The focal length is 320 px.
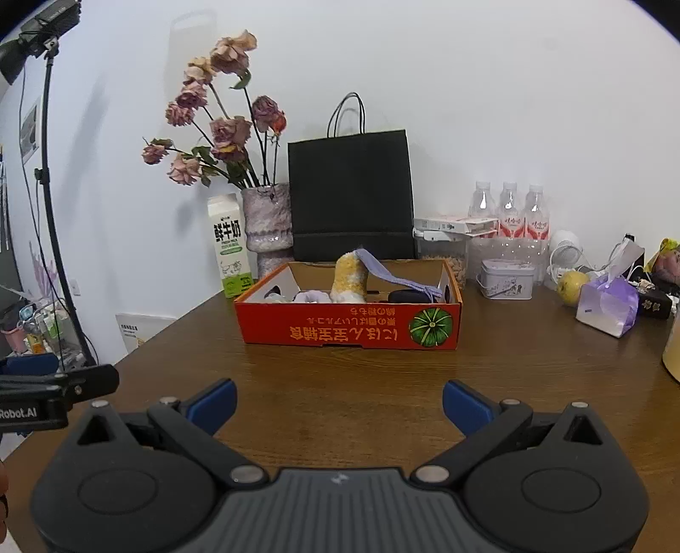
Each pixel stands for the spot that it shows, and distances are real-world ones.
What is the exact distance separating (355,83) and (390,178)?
273 millimetres

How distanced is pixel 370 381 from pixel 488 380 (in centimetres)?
14.2

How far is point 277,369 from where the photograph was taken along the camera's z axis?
16.11 inches

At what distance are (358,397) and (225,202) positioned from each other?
1.732 feet

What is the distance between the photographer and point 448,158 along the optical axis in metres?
0.60

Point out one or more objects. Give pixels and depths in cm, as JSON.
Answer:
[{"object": "red box", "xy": [347, 329], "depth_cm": 43.0}]

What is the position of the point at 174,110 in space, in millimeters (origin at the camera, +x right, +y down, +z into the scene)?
(-359, -423, 517)

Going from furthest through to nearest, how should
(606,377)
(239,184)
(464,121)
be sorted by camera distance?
(239,184)
(464,121)
(606,377)

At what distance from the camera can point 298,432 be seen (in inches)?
11.66

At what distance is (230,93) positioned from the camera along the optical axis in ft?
2.17

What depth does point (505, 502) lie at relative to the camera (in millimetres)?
43

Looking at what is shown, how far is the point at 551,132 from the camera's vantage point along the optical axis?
501mm

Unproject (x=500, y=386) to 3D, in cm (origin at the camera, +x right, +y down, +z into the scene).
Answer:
(18.4, 9.2, 32.7)

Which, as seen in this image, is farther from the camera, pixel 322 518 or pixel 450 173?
pixel 450 173

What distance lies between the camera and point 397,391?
13.57 inches

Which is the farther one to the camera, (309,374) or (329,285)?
(329,285)

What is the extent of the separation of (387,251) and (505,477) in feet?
1.90

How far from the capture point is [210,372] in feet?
1.35
